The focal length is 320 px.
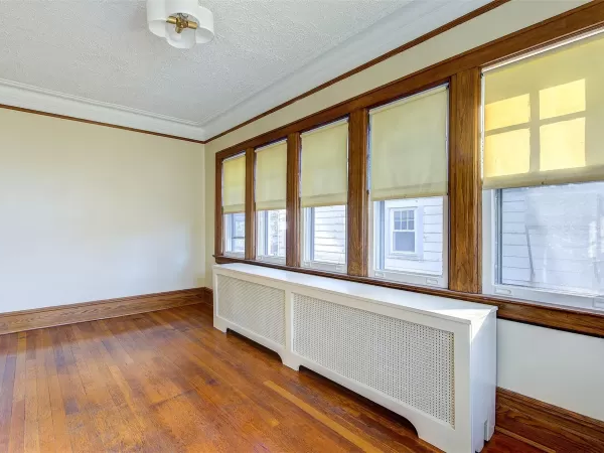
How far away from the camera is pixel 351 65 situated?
2.90 metres

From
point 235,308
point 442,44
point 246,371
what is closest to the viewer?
point 442,44

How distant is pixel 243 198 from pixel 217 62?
190 cm

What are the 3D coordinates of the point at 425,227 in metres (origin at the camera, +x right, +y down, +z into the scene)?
(0.98, 0.00, 2.59)

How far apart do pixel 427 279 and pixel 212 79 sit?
2.93 meters

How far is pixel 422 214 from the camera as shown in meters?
2.62

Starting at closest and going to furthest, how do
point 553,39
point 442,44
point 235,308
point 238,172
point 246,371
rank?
point 553,39
point 442,44
point 246,371
point 235,308
point 238,172

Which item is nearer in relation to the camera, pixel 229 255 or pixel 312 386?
pixel 312 386

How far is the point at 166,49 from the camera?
110 inches

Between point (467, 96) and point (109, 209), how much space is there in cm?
442

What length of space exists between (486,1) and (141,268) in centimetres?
482

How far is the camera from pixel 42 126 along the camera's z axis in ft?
12.5

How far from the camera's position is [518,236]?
209 centimetres

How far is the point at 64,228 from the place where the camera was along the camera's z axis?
3.97m

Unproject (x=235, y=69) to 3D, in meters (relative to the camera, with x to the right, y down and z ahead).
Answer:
(-0.70, -1.61, 3.21)

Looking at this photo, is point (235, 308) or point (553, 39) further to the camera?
point (235, 308)

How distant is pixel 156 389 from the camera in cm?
241

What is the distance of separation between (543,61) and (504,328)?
162 centimetres

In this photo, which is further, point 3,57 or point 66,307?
point 66,307

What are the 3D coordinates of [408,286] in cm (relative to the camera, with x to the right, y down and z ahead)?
(81, 46, 249)

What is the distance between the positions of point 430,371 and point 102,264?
4248mm

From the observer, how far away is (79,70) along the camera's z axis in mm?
3118

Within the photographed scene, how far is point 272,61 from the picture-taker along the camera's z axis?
10.1ft
